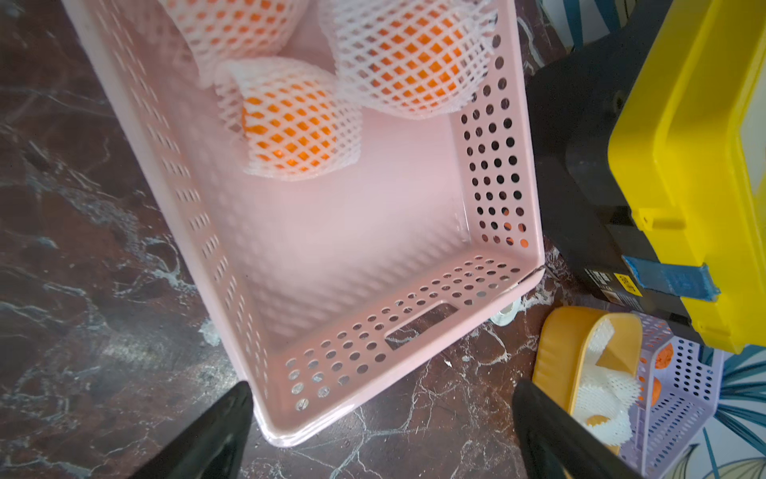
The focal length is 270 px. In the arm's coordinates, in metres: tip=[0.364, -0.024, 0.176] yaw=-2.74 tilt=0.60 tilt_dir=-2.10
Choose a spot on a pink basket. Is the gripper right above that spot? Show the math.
Pink basket: at (349, 268)
Going straight down, the gripper lands at: (295, 282)
Error right in the picture ≈ 0.049 m
Error up in the picture ≈ 0.006 m
Picture right, in the arm's axes = (cos(yaw), sin(yaw)) = (cos(-2.74), sin(-2.74)) = (-0.920, -0.391)
Picture up, in the arm's axes = (-sin(yaw), cos(yaw)) = (0.391, -0.920)
Move = error right × picture right + error up × picture up = 0.049 × (-0.920, -0.391) + 0.006 × (0.391, -0.920) = (-0.043, -0.025) m
New position = tip + move = (0.364, -0.024) + (-0.043, -0.025) = (0.321, -0.049) m
Length of the move = √((-0.043)² + (-0.025)²) = 0.050 m
Lined up (within 0.02 m)? 0.050 ≥ 0.02, so no
